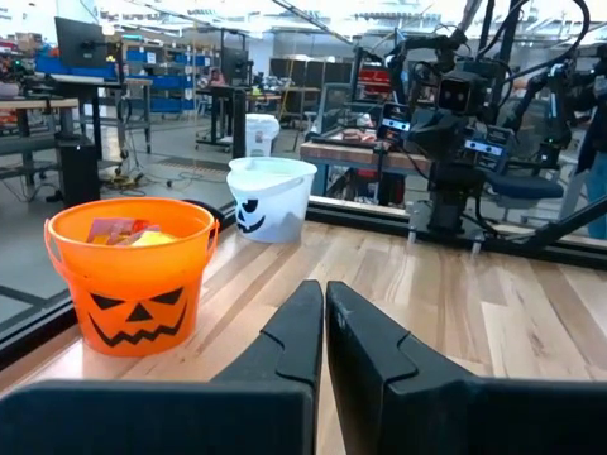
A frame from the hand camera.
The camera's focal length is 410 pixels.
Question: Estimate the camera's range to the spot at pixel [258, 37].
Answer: 4.95m

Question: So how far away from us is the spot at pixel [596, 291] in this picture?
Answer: 0.59m

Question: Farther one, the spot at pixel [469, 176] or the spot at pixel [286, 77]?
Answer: the spot at pixel [286, 77]

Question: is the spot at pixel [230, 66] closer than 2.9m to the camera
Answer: nope

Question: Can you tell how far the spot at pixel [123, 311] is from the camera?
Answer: 0.34m

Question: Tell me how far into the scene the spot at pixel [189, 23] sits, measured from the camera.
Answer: 4.94m

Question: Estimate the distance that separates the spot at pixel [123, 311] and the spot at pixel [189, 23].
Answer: 5.41m

